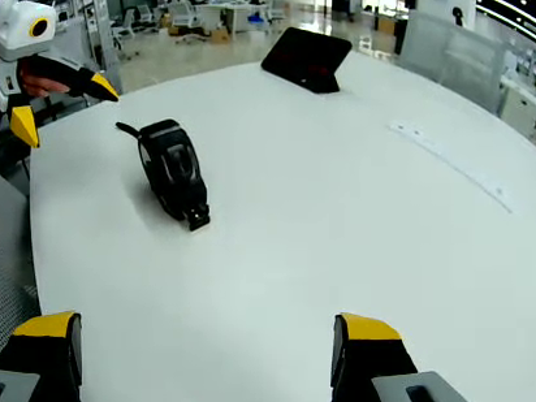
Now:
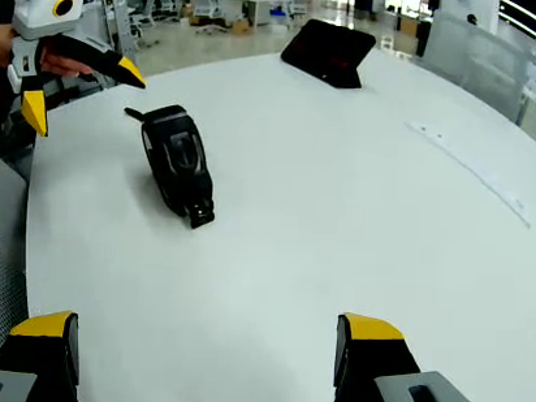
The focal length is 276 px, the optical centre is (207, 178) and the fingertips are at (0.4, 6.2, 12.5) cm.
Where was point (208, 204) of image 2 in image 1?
[204, 208]
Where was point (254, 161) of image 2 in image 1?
[243, 168]
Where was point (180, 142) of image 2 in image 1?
[177, 154]
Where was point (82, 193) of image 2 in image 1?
[81, 203]
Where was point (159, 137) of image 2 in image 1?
[157, 150]
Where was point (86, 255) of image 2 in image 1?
[92, 262]
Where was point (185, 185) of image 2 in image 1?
[182, 192]
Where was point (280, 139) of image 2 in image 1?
[266, 146]
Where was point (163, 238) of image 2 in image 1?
[162, 243]
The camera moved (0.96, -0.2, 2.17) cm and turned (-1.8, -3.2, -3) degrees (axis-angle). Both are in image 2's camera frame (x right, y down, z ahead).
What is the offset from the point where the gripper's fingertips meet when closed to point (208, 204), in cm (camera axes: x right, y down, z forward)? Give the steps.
In image 1: (204, 208)
Lens distortion: small
Corrected for the turn = (204, 208) rotated by (1.8, 3.2, 3) degrees = (218, 199)
Parallax in x = 218 − 208 = 10 px
Pixels from centre = 218 − 207 = 11 px
Depth = (focal length × move right − pixels from centre × move ahead) / parallax = (276 × 0.96 − 11 × 2.17) / 10 = (264.96 − 23.87) / 10 = 241.09 / 10 = 24.1 cm
Right of the camera = (x − centre x) × depth / focal length = (208 − 207) × 24.1 / 276 = 0.1 cm
Down from the camera = (y − centre y) × depth / focal length = (204 − 178) × 24.1 / 276 = 2.3 cm
From the fingertips = (right, down, depth) − fingertips = (0.1, 2.3, 24.1) − (0.4, 6.2, 12.5) = (-0.3, -3.9, 11.6) cm
If I closed now, would that point be between the fingertips? no
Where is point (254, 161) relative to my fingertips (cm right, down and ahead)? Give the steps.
In image 1: (243, 168)
Lens distortion: small
Corrected for the turn = (243, 168) rotated by (1.8, 3.2, 3) degrees = (260, 162)
Parallax in x = 260 − 254 = 6 px, too small to triangulate
Depth by eye ≈ 30.6 cm
Right of the camera = (x − centre x) × depth / focal length = (254 − 207) × 30.6 / 276 = 5.2 cm
Down from the camera = (y − centre y) × depth / focal length = (161 − 178) × 30.6 / 276 = -1.9 cm
From the fingertips = (right, down, depth) − fingertips = (5.2, -1.9, 30.6) − (0.4, 6.2, 12.5) = (4.8, -8.1, 18.1) cm
If I closed now, would that point be between the fingertips? no
